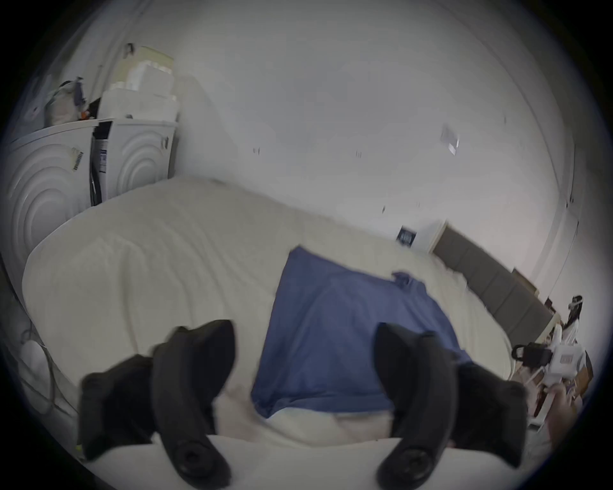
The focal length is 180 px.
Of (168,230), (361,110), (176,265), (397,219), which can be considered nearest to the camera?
(176,265)

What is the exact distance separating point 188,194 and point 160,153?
51.1 cm

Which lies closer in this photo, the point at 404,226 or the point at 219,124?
the point at 219,124

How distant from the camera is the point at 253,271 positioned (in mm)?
443

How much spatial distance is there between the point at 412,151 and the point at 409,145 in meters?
0.051

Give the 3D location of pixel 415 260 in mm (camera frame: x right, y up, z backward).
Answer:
(687, -92, -1016)

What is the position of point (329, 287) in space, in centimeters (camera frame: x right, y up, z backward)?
(6.2, -11.7, -49.8)

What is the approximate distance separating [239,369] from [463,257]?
4.647 feet

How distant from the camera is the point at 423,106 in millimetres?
878

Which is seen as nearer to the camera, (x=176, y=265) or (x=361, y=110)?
(x=176, y=265)

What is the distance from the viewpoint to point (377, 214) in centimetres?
126.5

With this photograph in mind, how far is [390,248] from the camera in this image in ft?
3.410

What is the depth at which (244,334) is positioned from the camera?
290mm

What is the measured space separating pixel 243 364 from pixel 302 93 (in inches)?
52.12

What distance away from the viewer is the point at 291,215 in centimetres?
91.1

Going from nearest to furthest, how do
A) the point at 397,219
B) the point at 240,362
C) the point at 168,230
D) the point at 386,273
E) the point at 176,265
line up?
1. the point at 240,362
2. the point at 176,265
3. the point at 168,230
4. the point at 386,273
5. the point at 397,219

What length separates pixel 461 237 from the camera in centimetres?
102.2

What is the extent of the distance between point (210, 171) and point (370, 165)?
1.111 m

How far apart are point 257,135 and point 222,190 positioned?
452mm

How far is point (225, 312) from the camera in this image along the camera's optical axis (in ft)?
1.024

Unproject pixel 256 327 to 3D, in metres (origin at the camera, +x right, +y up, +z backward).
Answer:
(-0.096, -0.155, -0.313)

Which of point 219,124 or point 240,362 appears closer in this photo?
point 240,362

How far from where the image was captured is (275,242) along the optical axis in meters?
0.612
